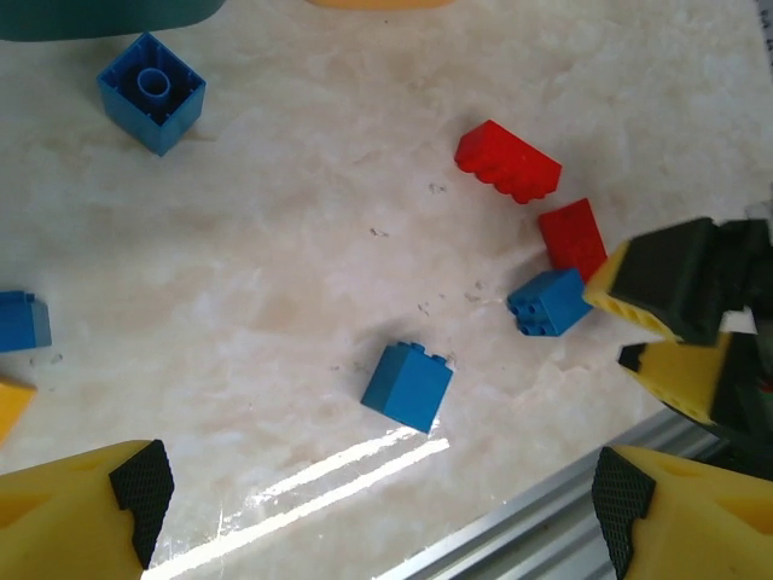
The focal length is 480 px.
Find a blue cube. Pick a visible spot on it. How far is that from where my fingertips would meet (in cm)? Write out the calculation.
Where the fingertips would meet: pixel (382, 467), depth ≈ 9.4 cm
Blue cube: pixel (407, 386), depth ≈ 25.9 cm
Ahead = object depth - fingertip depth = 25.9 - 9.4 = 16.5 cm
Right of the fingertips ≈ 1.5 cm
Down from the fingertips ≈ 1.6 cm
Distance = √(ahead² + right² + down²) = √(16.5² + 1.5² + 1.6²) = 16.6 cm
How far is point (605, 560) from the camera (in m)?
0.353
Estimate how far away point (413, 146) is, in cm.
30.6
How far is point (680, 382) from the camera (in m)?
0.280
